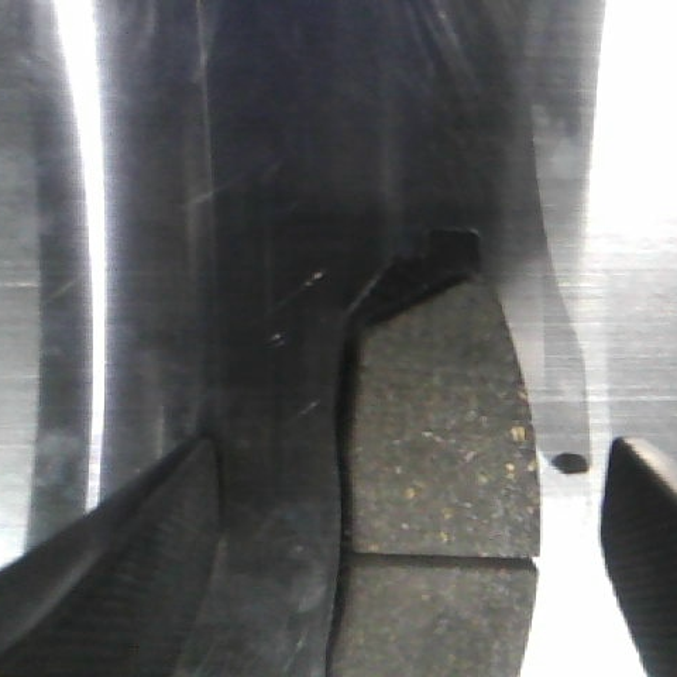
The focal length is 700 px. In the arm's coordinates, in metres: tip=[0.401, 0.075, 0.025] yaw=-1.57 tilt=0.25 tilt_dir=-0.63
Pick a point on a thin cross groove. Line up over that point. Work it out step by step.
Thin cross groove: pixel (442, 560)
Spot straight below the gripper: (403, 473)
Error right in the image: about 0.008 m
Error up in the image: about -0.017 m
Image right, in the arm's axes = (cos(yaw), sin(yaw)) = (cos(-1.57), sin(-1.57)) = (0.001, -1.000)
Image up, in the arm's axes = (-sin(yaw), cos(yaw)) = (1.000, 0.001)
Move = error right * image right + error up * image up = 0.008 * (0.001, -1.000) + (-0.017) * (1.000, 0.001) = (-0.017, -0.008) m
Target = tip + move = (0.401, 0.075) + (-0.017, -0.008) = (0.384, 0.067) m
Length of the move = sqrt((-0.017)^2 + (-0.008)^2) = 0.019 m
Lined up before the move (within 0.02 m)? 0.019 < 0.02, so yes
